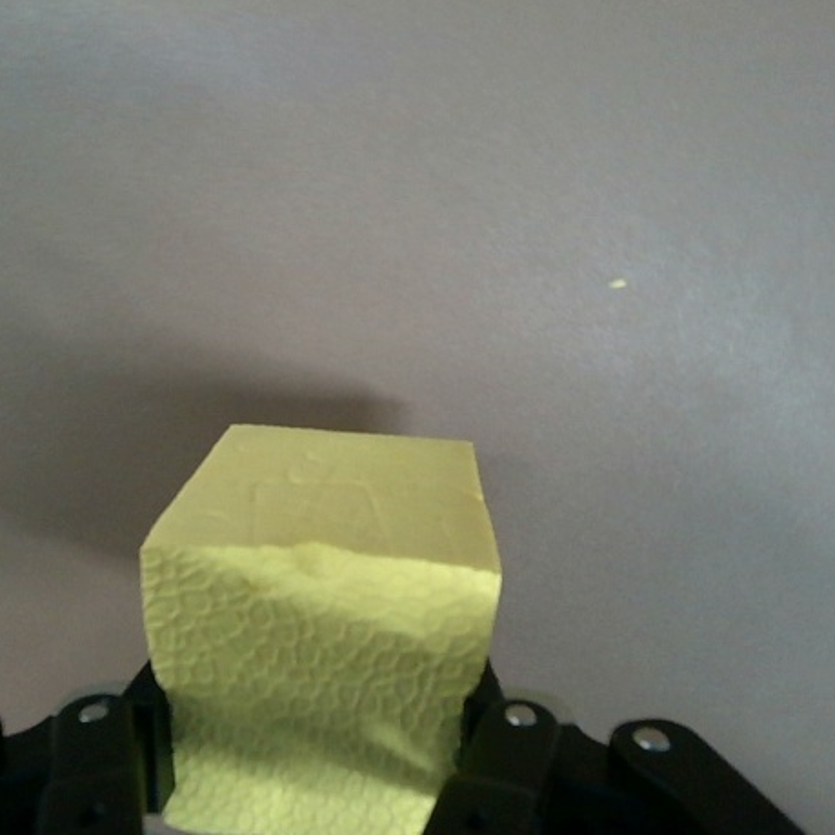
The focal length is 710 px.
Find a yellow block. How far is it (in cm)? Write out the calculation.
Pixel: (319, 563)
Edges: (146, 630), (490, 630)
Span in pixels = 490 - 146 = 344 px
Real span: about 5.9 cm
Depth = focal length * real span / span in pixels = 710 * 5.9 / 344 = 12.2 cm
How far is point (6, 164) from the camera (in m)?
0.177
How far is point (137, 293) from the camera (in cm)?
18.8
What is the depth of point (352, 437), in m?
0.169
